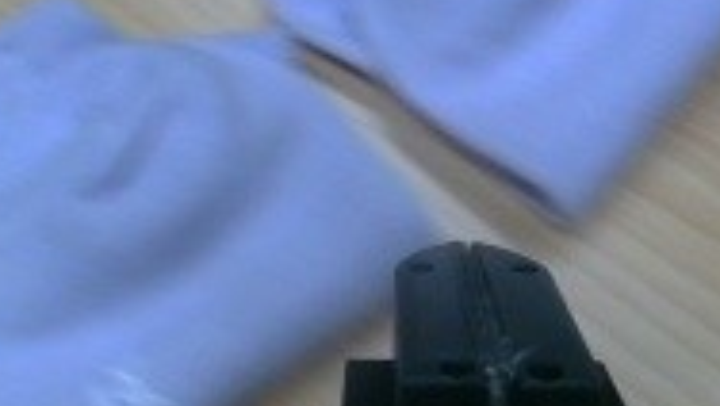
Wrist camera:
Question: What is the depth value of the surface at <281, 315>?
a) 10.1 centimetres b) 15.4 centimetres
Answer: b)

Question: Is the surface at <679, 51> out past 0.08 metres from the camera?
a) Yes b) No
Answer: a)

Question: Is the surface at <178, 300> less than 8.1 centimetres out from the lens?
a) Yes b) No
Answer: b)

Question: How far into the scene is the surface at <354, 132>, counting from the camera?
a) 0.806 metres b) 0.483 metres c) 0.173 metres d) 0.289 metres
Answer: c)

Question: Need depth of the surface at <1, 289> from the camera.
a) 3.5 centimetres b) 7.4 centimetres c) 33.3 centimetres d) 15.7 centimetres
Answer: d)

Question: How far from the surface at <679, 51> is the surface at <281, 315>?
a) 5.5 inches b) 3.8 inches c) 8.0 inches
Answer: b)

